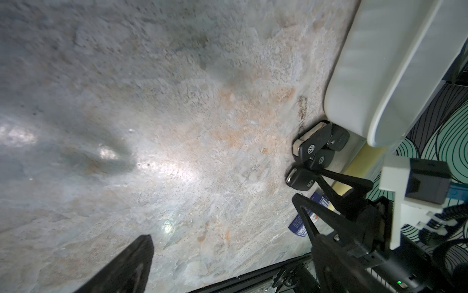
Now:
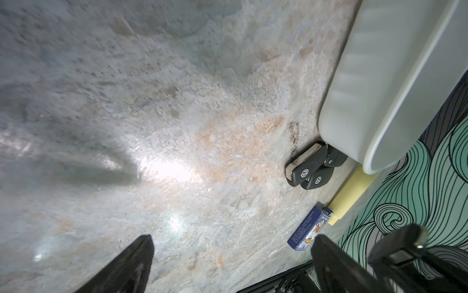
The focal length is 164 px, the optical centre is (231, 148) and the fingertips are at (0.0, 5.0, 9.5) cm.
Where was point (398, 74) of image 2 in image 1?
[403, 43]
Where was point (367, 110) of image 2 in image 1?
[373, 80]
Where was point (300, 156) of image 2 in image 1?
[306, 133]
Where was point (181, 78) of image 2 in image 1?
[212, 29]
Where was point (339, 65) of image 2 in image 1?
[346, 42]
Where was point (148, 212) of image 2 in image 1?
[168, 167]
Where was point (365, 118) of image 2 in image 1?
[370, 90]
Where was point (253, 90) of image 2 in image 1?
[271, 55]
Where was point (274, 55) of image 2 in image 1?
[291, 22]
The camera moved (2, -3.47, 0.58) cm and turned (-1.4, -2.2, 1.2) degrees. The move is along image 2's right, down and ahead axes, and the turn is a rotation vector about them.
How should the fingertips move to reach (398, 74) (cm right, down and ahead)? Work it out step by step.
Same point in image 1: (403, 43)
Lens distortion: small
Corrected for the turn = (403, 43) rotated by (1.4, 2.2, -1.2) degrees = (417, 29)
Parallax in y = 29 − 74 = -45 px
Pixels from centre = 29 − 148 = -119 px
Depth = (focal length × move down − pixels from centre × move ahead) ÷ parallax = (164 × (-3.47) − (-119) × 0.58) ÷ (-45) = (-569.08 − (-69.02)) ÷ (-45) = -500.06 ÷ (-45) = 11.1 cm
Right of the camera ≈ 11.4 cm
Down from the camera ≈ -4.7 cm
Offset = (right, down, depth) − fingertips = (11.4, -4.7, 11.1) − (0.0, 5.0, 9.5) = (11.4, -9.7, 1.6) cm
If I closed now, would that point be between the fingertips? no
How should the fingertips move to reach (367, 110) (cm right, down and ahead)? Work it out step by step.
Same point in image 1: (373, 80)
Lens distortion: small
Corrected for the turn = (373, 80) rotated by (1.4, 2.2, -1.2) degrees = (384, 70)
Parallax in y = 70 − 110 = -40 px
Pixels from centre = 70 − 148 = -78 px
Depth = (focal length × move down − pixels from centre × move ahead) ÷ parallax = (164 × (-3.47) − (-78) × 0.58) ÷ (-40) = (-569.08 − (-45.24)) ÷ (-40) = -523.84 ÷ (-40) = 13.1 cm
Right of the camera = (x − centre x) × depth ÷ focal length = (367 − 231) × 13.1 ÷ 164 = 10.9 cm
Down from the camera = (y − centre y) × depth ÷ focal length = (110 − 148) × 13.1 ÷ 164 = -3.0 cm
Offset = (right, down, depth) − fingertips = (10.9, -3.0, 13.1) − (0.0, 5.0, 9.5) = (10.9, -8.0, 3.6) cm
If I closed now, would that point be between the fingertips? no
